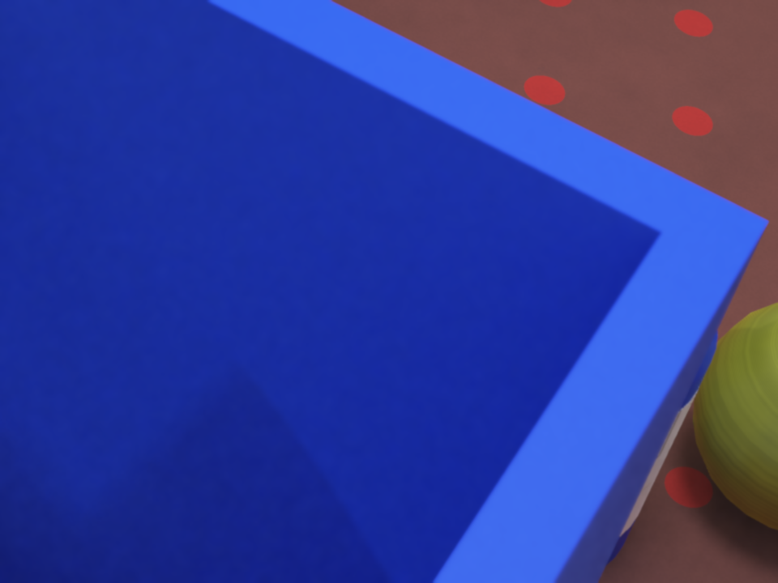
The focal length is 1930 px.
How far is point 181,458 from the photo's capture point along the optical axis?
1.333 ft

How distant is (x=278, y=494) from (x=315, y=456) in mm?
19

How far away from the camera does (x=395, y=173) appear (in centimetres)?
32.1

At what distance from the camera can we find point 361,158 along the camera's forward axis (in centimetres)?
32.2

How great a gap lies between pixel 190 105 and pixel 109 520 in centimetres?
13.5

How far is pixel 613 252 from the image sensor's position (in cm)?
30.8

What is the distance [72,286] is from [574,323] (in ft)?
0.375

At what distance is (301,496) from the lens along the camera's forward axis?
1.291ft

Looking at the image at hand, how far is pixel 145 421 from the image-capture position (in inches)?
15.91

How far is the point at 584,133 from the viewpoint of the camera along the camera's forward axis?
1.022ft

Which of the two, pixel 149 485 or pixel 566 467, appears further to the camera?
pixel 149 485

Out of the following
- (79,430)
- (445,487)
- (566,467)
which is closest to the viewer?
(566,467)

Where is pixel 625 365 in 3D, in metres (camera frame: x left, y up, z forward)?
(-0.034, -0.011, 0.281)

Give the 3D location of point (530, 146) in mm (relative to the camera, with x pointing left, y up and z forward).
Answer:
(-23, 23, 307)

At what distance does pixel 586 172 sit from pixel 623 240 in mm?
12

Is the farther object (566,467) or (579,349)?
(579,349)

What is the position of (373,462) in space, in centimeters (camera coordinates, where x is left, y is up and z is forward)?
(0.3, -3.3, 37.4)

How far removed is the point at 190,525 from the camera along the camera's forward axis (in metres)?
0.421

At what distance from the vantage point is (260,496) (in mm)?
401

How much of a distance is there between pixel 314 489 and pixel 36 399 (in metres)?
0.070

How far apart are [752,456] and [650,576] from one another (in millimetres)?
45

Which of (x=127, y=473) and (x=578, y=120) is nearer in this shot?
(x=127, y=473)

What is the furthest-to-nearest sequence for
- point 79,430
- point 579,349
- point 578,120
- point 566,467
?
point 578,120 → point 79,430 → point 579,349 → point 566,467
